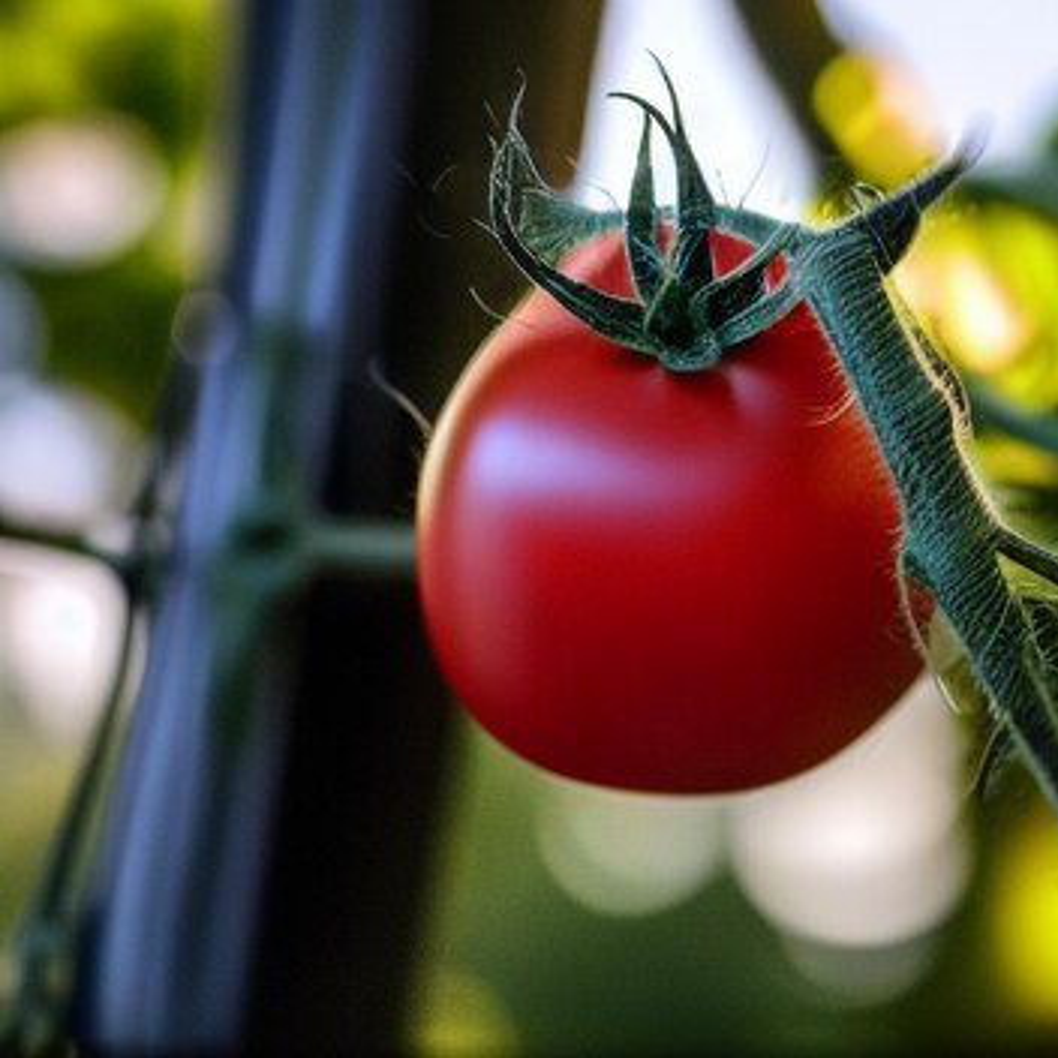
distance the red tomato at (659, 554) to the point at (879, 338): 1.5 inches
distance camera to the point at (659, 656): 10.6 inches
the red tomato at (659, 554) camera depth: 10.6 inches
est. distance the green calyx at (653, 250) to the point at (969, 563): 1.8 inches
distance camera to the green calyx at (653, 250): 10.5 inches
